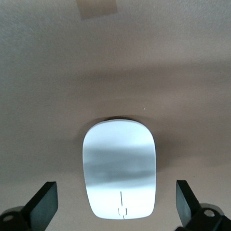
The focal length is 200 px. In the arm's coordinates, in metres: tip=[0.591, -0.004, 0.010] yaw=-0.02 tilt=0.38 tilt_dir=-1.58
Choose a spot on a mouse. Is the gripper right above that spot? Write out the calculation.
Mouse: at (119, 171)
Spot straight below the gripper: (117, 182)
Gap right in the image: about 0.002 m
Gap up in the image: about 0.011 m
Image right, in the arm's axes = (cos(yaw), sin(yaw)) = (cos(-0.02), sin(-0.02)) = (1.000, -0.020)
Image up, in the arm's axes = (-sin(yaw), cos(yaw)) = (0.020, 1.000)
Move = gap right * image right + gap up * image up = 0.002 * (1.000, -0.020) + 0.011 * (0.020, 1.000) = (0.002, 0.011) m
Target = tip + move = (0.591, -0.004) + (0.002, 0.011) = (0.593, 0.007) m
Length of the move = sqrt(0.002^2 + 0.011^2) = 0.011 m
Lined up (within 0.02 m)? 0.011 < 0.02, so yes
